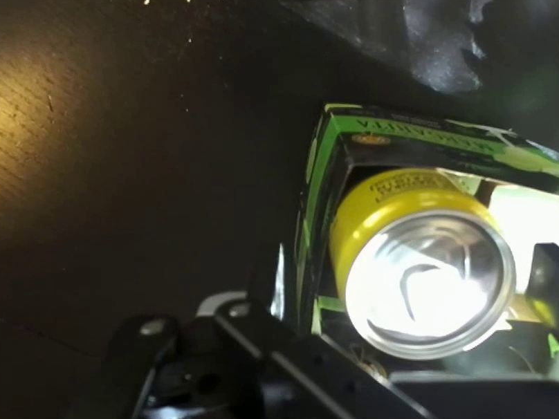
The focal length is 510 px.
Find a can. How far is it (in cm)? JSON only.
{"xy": [420, 252], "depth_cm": 15.1}
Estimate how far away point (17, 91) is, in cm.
26.9
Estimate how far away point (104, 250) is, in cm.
31.2
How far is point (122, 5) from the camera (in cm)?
25.5
